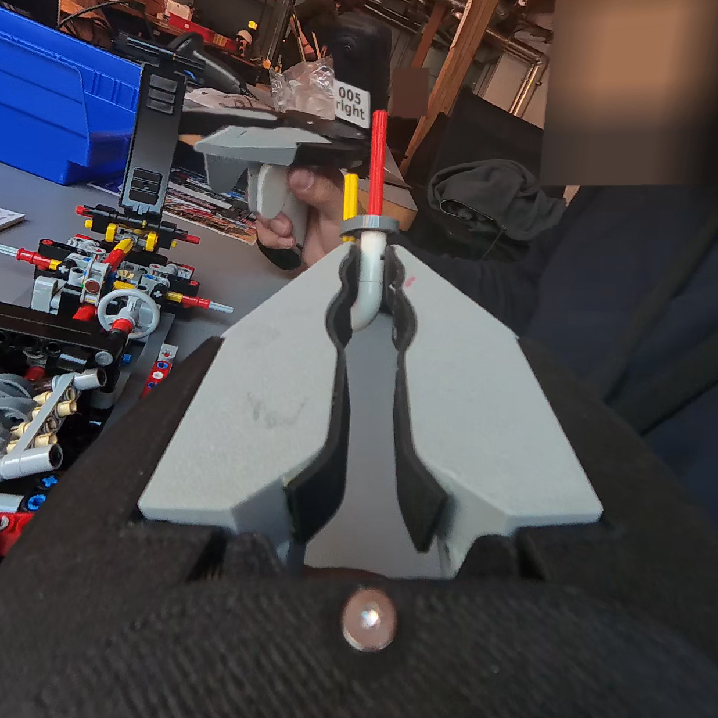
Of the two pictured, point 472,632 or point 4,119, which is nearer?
point 472,632

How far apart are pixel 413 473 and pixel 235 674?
3.3cm

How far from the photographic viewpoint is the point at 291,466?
73mm

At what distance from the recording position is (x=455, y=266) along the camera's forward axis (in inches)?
17.74

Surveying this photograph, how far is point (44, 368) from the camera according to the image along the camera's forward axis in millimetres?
172

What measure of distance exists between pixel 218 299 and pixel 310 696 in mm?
315

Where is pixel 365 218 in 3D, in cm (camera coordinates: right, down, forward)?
(0.2, -4.3, 13.5)

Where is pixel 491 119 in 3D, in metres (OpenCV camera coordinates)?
(0.370, -0.670, 1.207)

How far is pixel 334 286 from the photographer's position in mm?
109

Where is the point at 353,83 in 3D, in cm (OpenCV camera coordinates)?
(-0.4, -21.8, 34.1)

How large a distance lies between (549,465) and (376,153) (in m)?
0.11

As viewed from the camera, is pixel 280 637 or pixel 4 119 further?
pixel 4 119

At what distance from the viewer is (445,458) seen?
74 mm

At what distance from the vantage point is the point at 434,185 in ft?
3.65

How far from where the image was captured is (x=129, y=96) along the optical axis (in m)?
0.53

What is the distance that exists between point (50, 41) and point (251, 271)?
400 millimetres

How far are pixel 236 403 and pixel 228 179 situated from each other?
30.2cm

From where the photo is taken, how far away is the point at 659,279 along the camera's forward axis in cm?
25.0

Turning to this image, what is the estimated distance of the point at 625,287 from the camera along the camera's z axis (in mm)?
275
